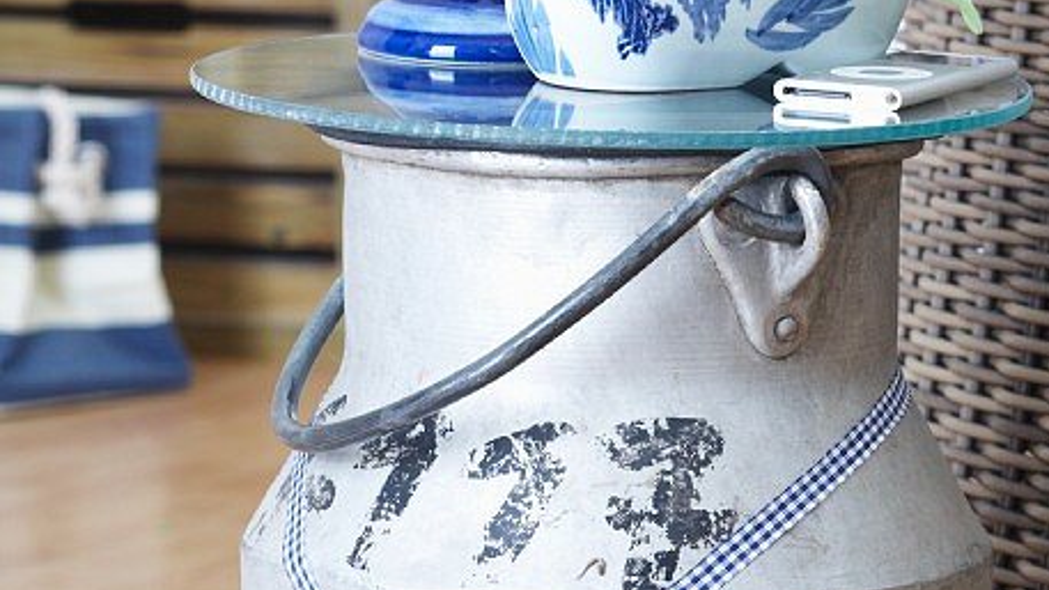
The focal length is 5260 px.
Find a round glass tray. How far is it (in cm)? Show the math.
Location: (549, 106)
Edges: (193, 83), (1020, 115)
Apparent size = sqrt((1020 - 193)^2 + (115 - 83)^2) = 828 px
True size ≈ 30.0 cm
Depth = focal length * true size / apparent size = 5260 * 30.0 / 828 = 190.6 cm
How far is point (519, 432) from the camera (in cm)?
190.9
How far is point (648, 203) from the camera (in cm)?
189.2
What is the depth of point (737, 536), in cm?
189.7
